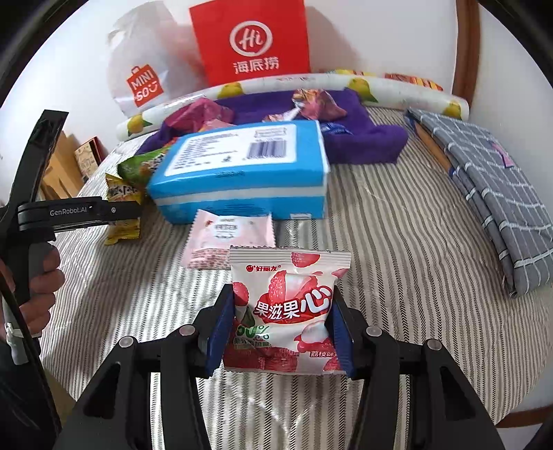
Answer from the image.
Looking at this photo, is the blue tissue pack at (241, 172) farther from the camera than the spot at (215, 118)? Answer yes or no.
Answer: No
Looking at this photo, is the spot at (345, 230) farther from the camera than the white Miniso bag at (145, 82)? Answer yes or no.
Answer: No
Looking at this photo, is the spot at (174, 82) farther from the camera than the pink packet at (227, 238)? Answer yes or no.
Answer: Yes
Looking at this photo, is the spot at (405, 190) farther from the camera than the striped bed at (397, 242)? Answer yes or no.
Answer: Yes
Looking at this photo, is the spot at (253, 115) farther from the camera than the spot at (421, 185)? Answer yes or no.
Answer: Yes
